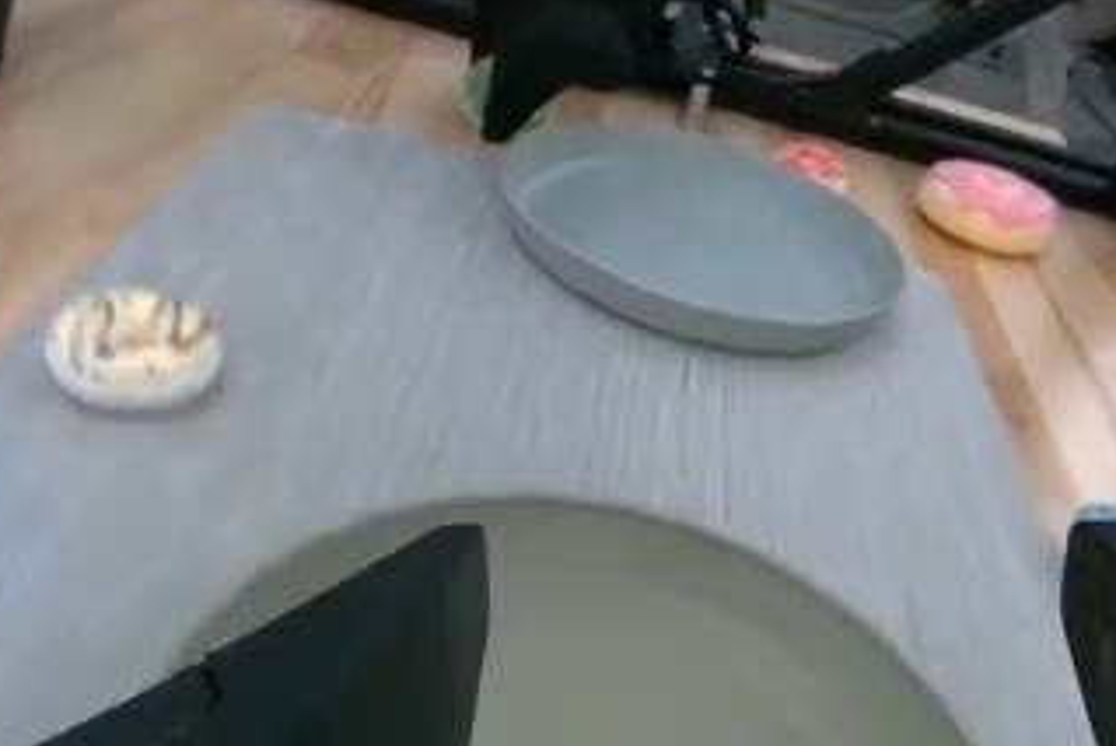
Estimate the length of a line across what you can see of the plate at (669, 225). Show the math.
Physical size ≈ 19.3 cm
Edges: (500, 173), (892, 304)
Size in the image = √((892 − 500)² + (304 − 173)²) = 413 px
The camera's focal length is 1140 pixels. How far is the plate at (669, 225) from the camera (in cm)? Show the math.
Distance from the camera = focal length × physical size ÷ size in the image = 1140 × 19.3 ÷ 413 = 53.3 cm
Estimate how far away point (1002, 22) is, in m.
0.717
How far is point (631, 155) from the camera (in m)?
0.603
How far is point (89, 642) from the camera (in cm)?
27.1
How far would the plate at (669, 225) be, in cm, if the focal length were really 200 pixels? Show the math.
Distance from the camera = focal length × physical size ÷ size in the image = 200 × 19.3 ÷ 413 = 9.3 cm
